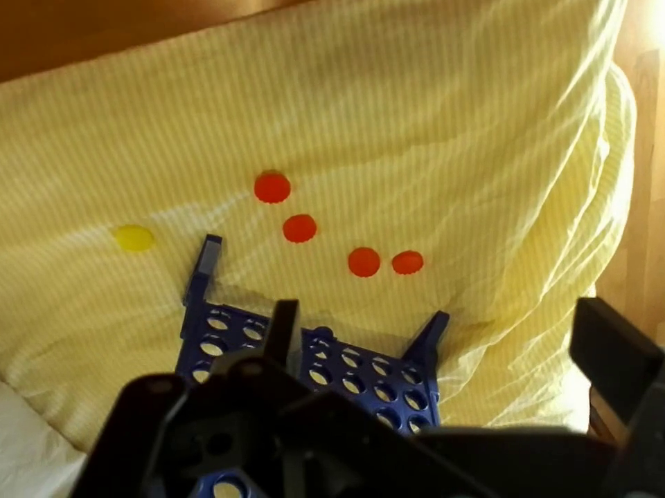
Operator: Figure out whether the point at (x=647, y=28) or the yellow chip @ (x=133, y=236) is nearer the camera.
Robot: The yellow chip @ (x=133, y=236), by the look of it.
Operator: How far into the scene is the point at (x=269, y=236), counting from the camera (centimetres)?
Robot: I'd say 49.5 cm.
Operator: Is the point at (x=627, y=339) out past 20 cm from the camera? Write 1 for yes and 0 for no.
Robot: 0
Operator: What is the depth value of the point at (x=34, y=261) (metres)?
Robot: I'd say 0.489 m.
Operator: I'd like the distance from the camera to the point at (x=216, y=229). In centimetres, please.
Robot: About 49.3 cm from the camera.
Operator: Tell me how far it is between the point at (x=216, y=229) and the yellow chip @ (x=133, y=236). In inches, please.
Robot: Roughly 3.0 in.
